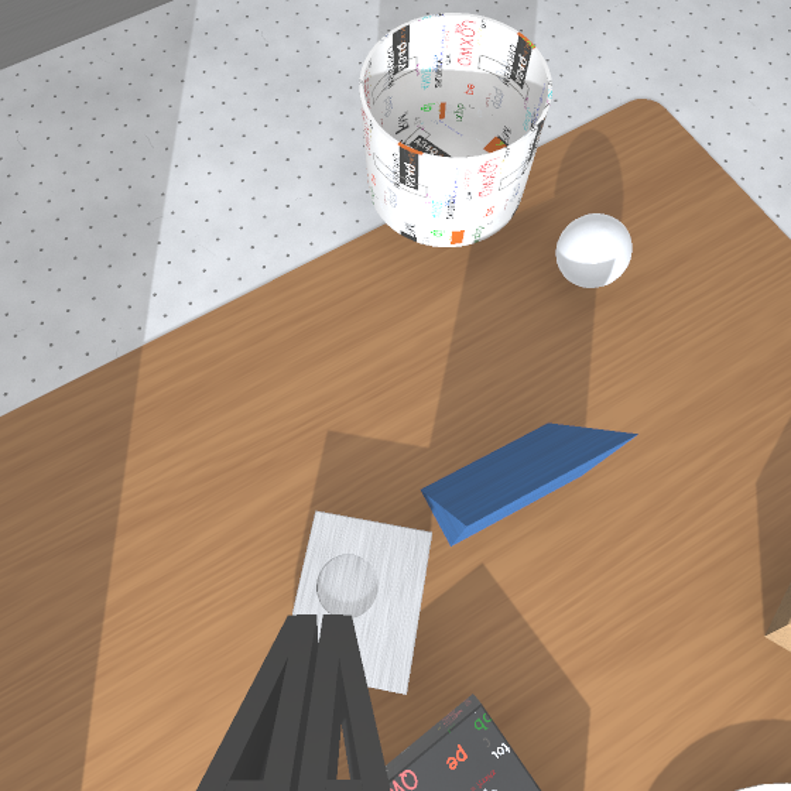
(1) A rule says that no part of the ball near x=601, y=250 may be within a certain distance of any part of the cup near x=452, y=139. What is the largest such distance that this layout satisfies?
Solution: 3.3 cm
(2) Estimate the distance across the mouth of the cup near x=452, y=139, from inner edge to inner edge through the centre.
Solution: 9.3 cm
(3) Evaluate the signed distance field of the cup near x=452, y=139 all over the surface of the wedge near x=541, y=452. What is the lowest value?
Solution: 11.7 cm
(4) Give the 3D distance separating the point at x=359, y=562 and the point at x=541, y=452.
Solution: 9.8 cm
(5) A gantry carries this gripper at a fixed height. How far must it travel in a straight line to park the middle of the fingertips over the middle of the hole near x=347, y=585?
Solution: 1.9 cm
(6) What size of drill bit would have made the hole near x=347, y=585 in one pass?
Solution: 2.8 cm
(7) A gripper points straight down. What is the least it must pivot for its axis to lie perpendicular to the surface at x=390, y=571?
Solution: 0 deg
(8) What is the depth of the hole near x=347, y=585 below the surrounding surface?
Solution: 0.4 cm
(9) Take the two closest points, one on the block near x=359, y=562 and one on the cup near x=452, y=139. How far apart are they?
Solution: 16.7 cm
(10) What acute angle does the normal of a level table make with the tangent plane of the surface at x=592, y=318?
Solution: 90 deg
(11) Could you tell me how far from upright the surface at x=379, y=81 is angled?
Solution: 0 deg
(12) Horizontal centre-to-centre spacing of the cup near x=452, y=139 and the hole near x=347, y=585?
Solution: 24.6 cm
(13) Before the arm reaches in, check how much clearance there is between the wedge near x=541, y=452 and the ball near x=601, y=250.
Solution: 7.9 cm
